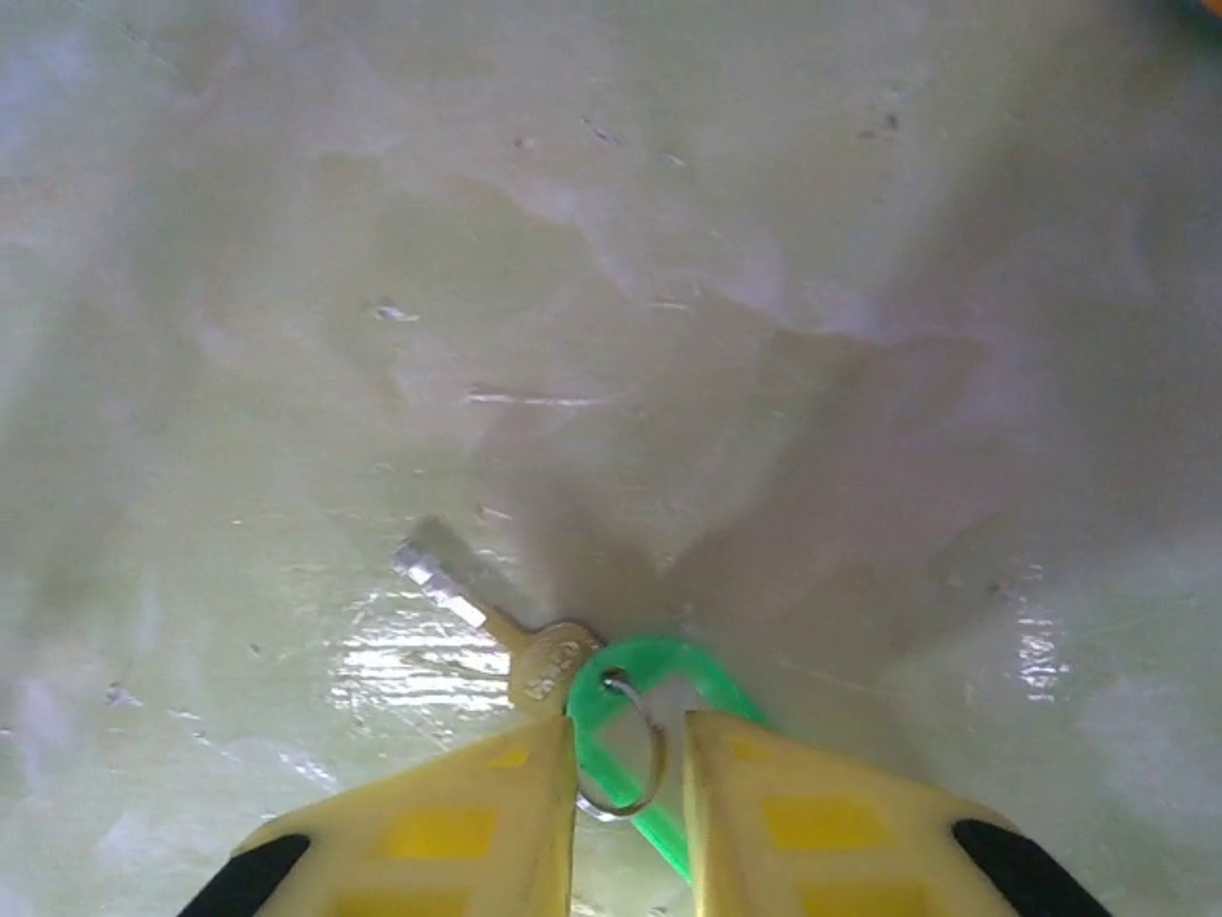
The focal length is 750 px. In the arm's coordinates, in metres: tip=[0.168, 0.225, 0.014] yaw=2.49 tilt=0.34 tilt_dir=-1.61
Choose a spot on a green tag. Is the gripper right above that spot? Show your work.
Green tag: pixel (673, 673)
Spot straight below the gripper: (636, 735)
Gap right in the picture: about 0.005 m
Gap up in the picture: about 0.009 m
Picture right, in the arm's axes = (cos(yaw), sin(yaw)) = (cos(2.49), sin(2.49)) = (-0.795, 0.606)
Picture up, in the arm's axes = (-sin(yaw), cos(yaw)) = (-0.606, -0.795)
Move = gap right * picture right + gap up * picture up = 0.005 * (-0.795, 0.606) + 0.009 * (-0.606, -0.795) = (-0.009, -0.004) m
New position = tip + move = (0.168, 0.225) + (-0.009, -0.004) = (0.159, 0.221) m
Distance to move = sqrt((-0.009)^2 + (-0.004)^2) = 0.010 m
Lined up (within 0.02 m)? 0.010 < 0.02, so yes
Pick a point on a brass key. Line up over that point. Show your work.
Brass key: pixel (493, 633)
Spot straight below the gripper: (636, 735)
Gap right in the picture: about -0.018 m
Gap up in the picture: about 0.012 m
Picture right, in the arm's axes = (cos(yaw), sin(yaw)) = (cos(2.49), sin(2.49)) = (-0.795, 0.606)
Picture up, in the arm's axes = (-sin(yaw), cos(yaw)) = (-0.606, -0.795)
Move = gap right * picture right + gap up * picture up = -0.018 * (-0.795, 0.606) + 0.012 * (-0.606, -0.795) = (0.007, -0.020) m
New position = tip + move = (0.168, 0.225) + (0.007, -0.020) = (0.175, 0.205) m
Distance to move = sqrt(0.007^2 + (-0.020)^2) = 0.021 m
Lined up before moving (within 0.02 m)? 0.021 >= 0.02, so no
